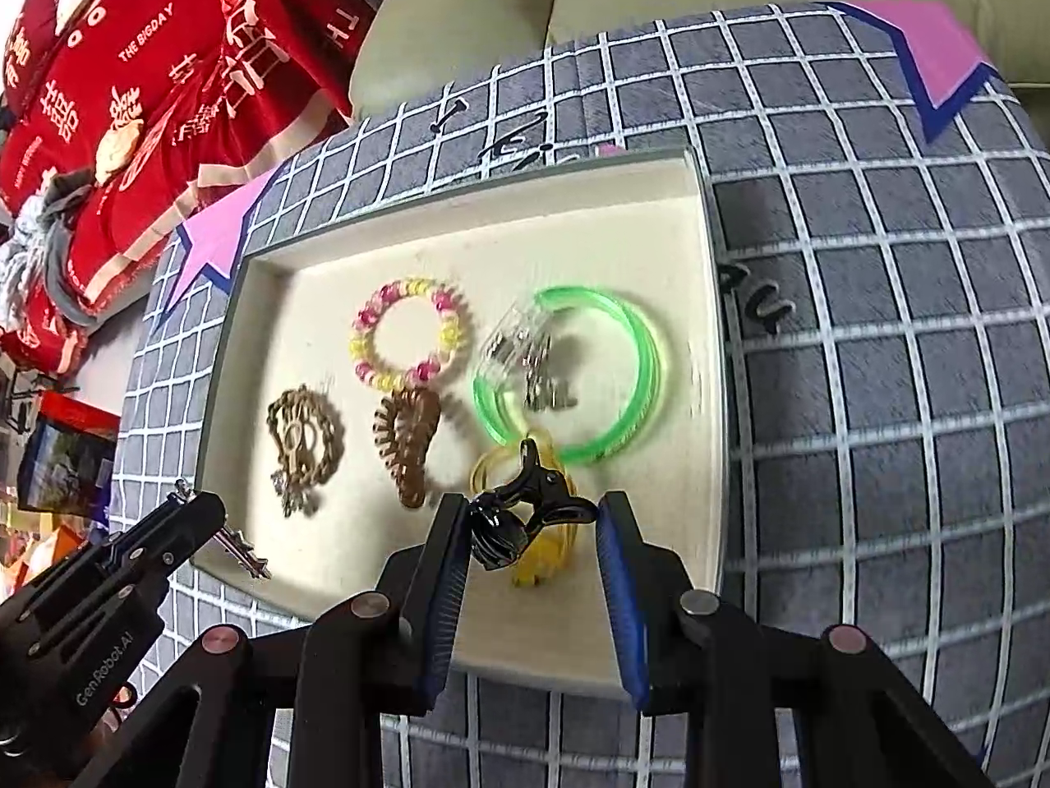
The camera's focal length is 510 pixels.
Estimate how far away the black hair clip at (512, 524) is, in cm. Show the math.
True size ≈ 3.1 cm
Endpoints: (477, 559), (563, 476)
Size in the image = √((563 − 477)² + (559 − 476)²) = 120 px
Depth = focal length × true size / size in the image = 510 × 3.1 / 120 = 13.2 cm
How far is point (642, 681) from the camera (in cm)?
6.3
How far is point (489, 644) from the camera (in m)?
0.199
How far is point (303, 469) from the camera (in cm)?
26.2
